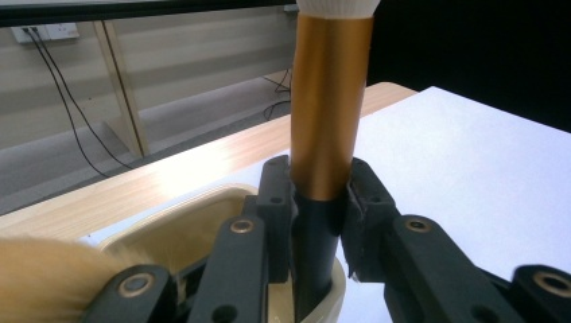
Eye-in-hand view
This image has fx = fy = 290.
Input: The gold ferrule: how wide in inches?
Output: A grasp on the gold ferrule requires a jaw opening of about 0.7 inches.
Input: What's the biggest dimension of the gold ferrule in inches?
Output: The object referred to as the gold ferrule is roughly 1.9 inches long.
